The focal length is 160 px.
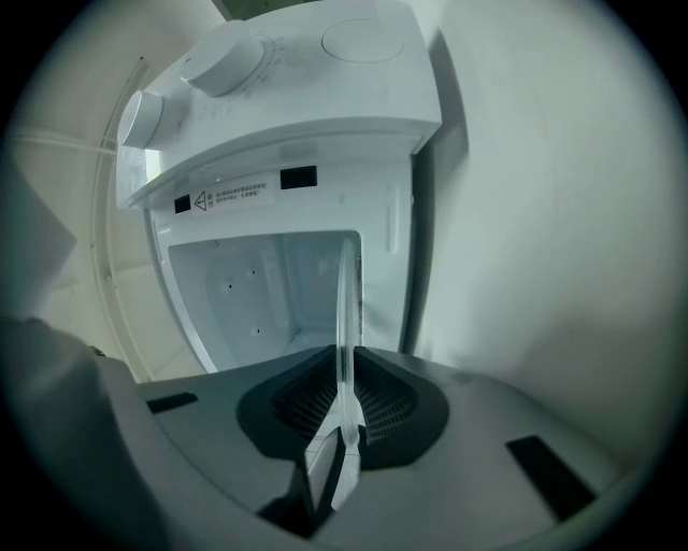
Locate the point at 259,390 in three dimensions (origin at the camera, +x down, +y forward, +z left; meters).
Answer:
(0.049, 0.053, 0.035)

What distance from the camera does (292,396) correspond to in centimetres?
6.1

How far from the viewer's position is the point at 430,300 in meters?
0.108

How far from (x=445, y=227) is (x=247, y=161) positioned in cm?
11.8

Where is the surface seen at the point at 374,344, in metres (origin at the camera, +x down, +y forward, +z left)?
(0.056, 0.117, -0.022)

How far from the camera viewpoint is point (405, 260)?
9.6cm

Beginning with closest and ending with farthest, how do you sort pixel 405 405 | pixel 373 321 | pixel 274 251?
pixel 405 405
pixel 373 321
pixel 274 251

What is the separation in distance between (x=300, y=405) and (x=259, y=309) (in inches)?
11.10

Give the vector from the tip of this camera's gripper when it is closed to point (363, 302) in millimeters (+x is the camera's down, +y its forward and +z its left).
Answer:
(-32, 0, -19)

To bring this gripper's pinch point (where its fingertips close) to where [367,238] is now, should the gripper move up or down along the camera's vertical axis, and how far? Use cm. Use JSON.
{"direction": "up", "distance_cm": 7.2}

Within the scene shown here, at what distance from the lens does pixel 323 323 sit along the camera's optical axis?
0.425 metres

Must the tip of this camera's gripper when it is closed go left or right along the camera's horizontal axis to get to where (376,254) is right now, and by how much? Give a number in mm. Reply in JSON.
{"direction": "right", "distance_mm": 25}

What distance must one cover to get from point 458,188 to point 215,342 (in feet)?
0.876

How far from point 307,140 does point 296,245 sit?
1.022 ft

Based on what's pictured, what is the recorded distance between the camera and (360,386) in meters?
0.094

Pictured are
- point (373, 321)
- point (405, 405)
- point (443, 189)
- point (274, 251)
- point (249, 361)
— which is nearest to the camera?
point (405, 405)

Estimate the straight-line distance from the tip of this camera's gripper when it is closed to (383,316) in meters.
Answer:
0.039

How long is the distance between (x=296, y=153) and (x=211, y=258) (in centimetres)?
17.3

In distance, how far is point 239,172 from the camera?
81 millimetres

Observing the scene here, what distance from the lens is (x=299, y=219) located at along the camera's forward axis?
9.2 cm

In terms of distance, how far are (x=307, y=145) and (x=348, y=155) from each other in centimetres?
2.2

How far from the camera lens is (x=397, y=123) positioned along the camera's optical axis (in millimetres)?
48

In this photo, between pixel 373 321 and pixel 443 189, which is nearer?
pixel 443 189

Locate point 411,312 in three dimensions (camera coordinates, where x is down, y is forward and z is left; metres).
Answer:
(0.036, 0.133, -0.057)

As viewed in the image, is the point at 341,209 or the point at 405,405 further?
the point at 341,209

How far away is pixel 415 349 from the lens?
0.130 metres
